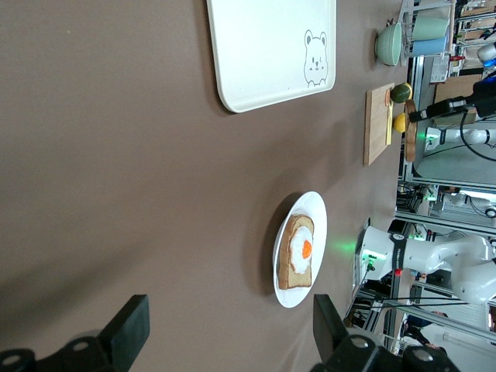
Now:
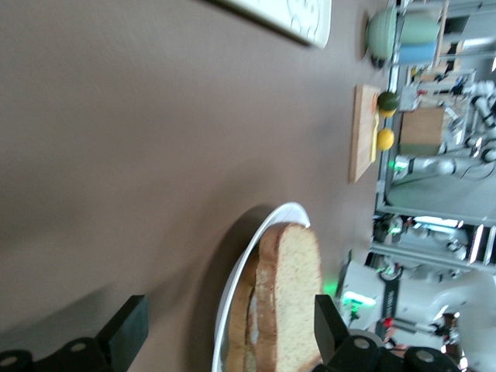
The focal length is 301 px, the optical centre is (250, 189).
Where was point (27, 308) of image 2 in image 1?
[217, 236]
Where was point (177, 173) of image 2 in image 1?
[255, 184]
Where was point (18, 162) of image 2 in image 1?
[215, 190]
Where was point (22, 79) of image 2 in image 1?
[215, 165]
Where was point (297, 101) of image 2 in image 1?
[314, 126]
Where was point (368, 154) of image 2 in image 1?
[383, 139]
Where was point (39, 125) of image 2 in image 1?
[219, 178]
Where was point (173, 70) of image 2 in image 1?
[253, 142]
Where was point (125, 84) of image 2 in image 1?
[239, 154]
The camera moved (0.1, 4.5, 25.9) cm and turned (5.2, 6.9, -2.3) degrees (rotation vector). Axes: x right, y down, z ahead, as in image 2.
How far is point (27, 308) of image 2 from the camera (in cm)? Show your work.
Same point in image 1: (217, 236)
Lens distortion: small
Corrected for the turn = (217, 236) rotated by (-5.2, -6.9, 2.3) degrees = (176, 264)
Shift in x = 176 - 27 = 149 px
Pixels from centre = 176 - 250 = -74 px
Depth = (focal length · move right - pixels from centre · move ahead) / shift = (301 · 0.1 - (-74) · 25.9) / 149 = (30.1 - (-1916.6)) / 149 = 1946.7 / 149 = 13.1 cm
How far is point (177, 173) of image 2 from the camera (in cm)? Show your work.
Same point in image 1: (255, 184)
Lens distortion: small
Corrected for the turn = (255, 184) rotated by (-5.2, -6.9, 2.3) degrees = (218, 211)
Shift in x = 218 - 177 = 41 px
Pixels from centre = 218 - 250 = -32 px
Depth = (focal length · move right - pixels from centre · move ahead) / shift = (301 · 0.1 - (-32) · 25.9) / 41 = (30.1 - (-828.8)) / 41 = 858.9 / 41 = 20.9 cm
